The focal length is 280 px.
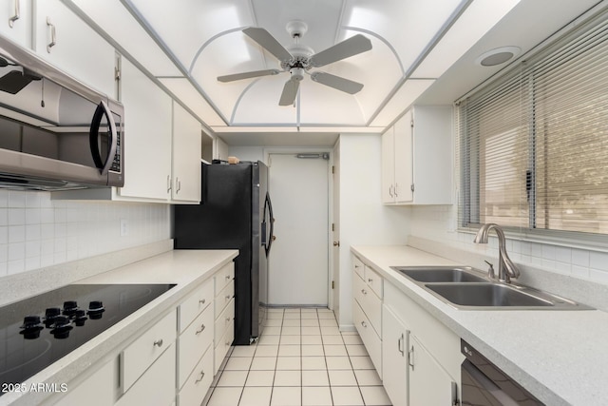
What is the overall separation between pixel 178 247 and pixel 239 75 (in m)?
1.66

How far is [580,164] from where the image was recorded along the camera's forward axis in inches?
48.5

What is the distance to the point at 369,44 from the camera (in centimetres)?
147

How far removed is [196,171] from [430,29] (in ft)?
6.59

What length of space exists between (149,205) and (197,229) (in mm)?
489

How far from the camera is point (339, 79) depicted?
1835 mm

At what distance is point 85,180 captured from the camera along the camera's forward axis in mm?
1062

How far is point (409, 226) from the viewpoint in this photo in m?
3.01

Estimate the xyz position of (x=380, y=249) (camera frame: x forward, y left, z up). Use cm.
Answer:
(271, -75, -45)

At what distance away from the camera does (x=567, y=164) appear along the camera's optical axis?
4.24 ft

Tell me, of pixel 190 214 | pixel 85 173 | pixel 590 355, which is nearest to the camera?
pixel 590 355

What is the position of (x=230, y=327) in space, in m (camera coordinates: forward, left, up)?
(2.40, 0.64, -1.08)

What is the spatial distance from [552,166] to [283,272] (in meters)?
2.92

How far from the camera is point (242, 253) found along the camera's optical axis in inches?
102

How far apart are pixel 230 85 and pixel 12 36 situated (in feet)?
5.50

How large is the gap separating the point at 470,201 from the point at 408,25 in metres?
1.28

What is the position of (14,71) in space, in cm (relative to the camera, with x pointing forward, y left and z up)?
(80, 83, 38)

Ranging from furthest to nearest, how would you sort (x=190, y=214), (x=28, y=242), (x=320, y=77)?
(x=190, y=214)
(x=320, y=77)
(x=28, y=242)

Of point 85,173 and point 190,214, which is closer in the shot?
point 85,173

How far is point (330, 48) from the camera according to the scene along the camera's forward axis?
5.01 ft

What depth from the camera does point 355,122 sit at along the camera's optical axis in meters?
2.85

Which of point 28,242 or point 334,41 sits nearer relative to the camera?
point 28,242

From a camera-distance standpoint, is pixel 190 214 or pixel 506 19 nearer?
pixel 506 19
